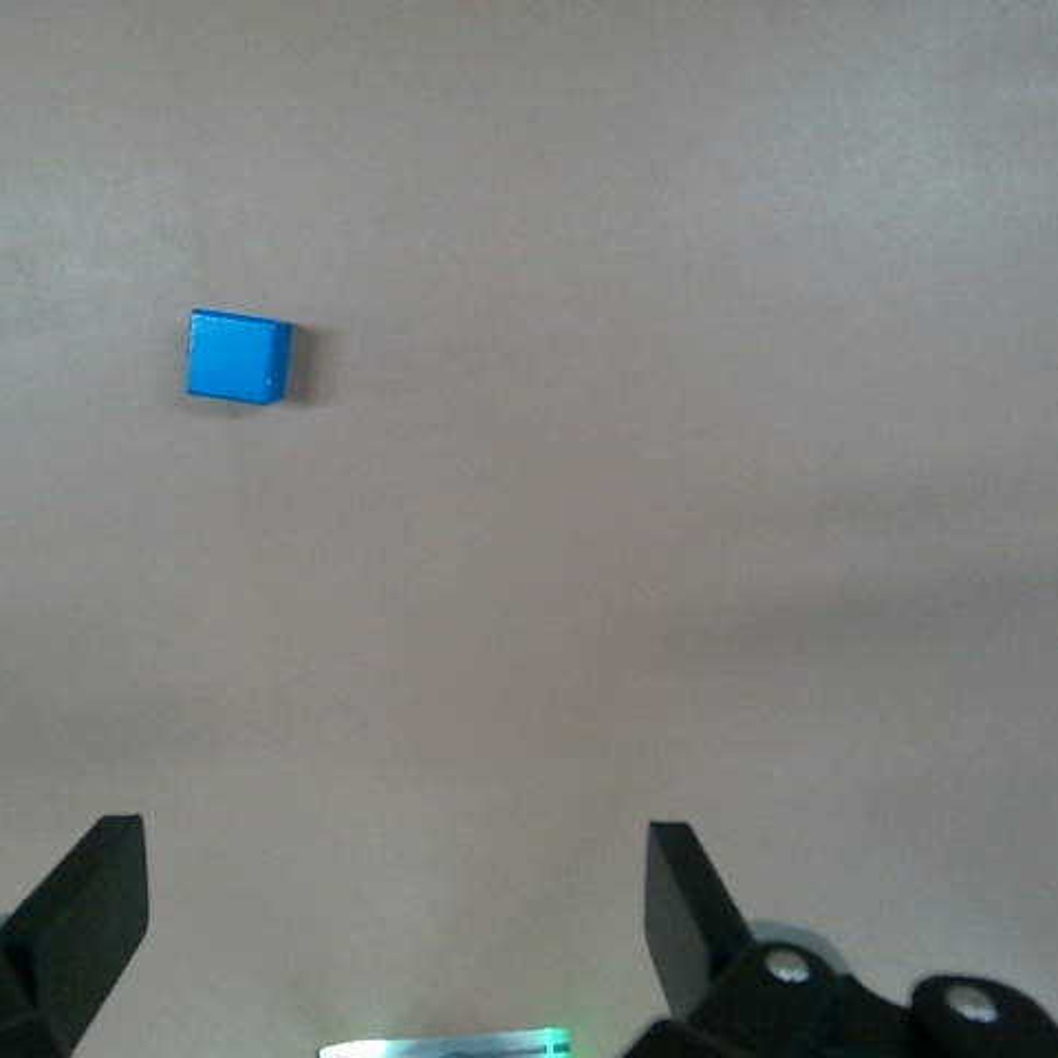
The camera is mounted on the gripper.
Question: Let me know whether the blue block at [239, 362] exceeds 10 cm in width. Yes or no?
Answer: no

Question: The blue block at [239, 362] is how far from the camera?
Answer: Close to 49.6 cm.

